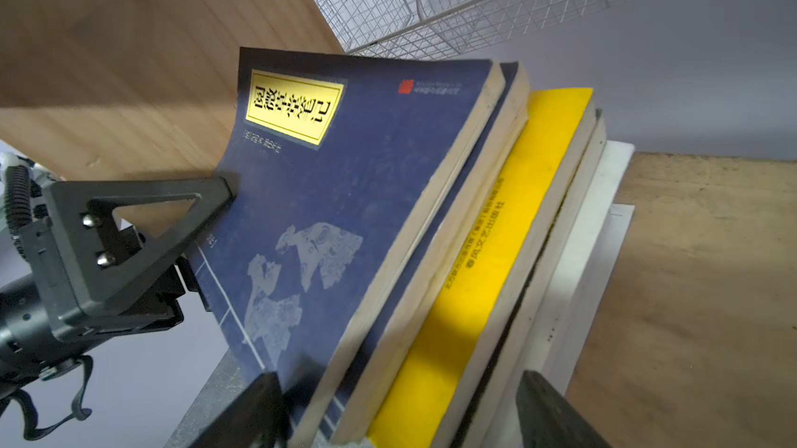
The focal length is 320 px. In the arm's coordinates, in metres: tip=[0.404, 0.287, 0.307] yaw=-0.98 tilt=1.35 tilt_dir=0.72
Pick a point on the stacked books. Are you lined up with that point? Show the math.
Stacked books: at (332, 219)
Where the gripper would land if lowered straight down: (409, 411)
Gap right in the image: about -0.012 m
Gap up in the image: about 0.055 m
Image right, in the arm's axes = (cos(yaw), sin(yaw)) = (cos(-0.98), sin(-0.98)) = (0.557, -0.830)
Image up, in the arm's axes = (-sin(yaw), cos(yaw)) = (0.830, 0.557)
Move = gap right * image right + gap up * image up = -0.012 * (0.557, -0.830) + 0.055 * (0.830, 0.557) = (0.039, 0.041) m
Target = tip + move = (0.404, 0.287) + (0.039, 0.041) = (0.443, 0.328) m
Distance to move = sqrt(0.039^2 + 0.041^2) = 0.057 m
Lined up (within 0.02 m)? 0.057 >= 0.02, so no
